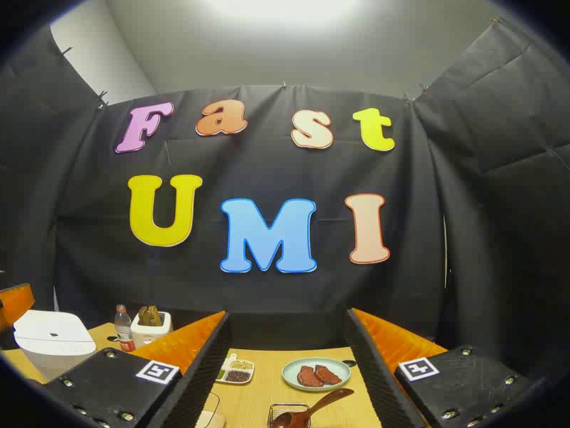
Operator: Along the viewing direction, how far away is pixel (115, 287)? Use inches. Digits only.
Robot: 28.0
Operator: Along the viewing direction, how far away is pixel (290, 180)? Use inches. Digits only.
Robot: 35.1
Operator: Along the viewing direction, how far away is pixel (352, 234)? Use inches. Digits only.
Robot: 32.9
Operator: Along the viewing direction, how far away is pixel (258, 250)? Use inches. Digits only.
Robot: 31.8
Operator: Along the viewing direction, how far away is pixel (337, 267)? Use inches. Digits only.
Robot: 31.5
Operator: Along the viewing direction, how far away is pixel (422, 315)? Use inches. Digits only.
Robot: 27.5
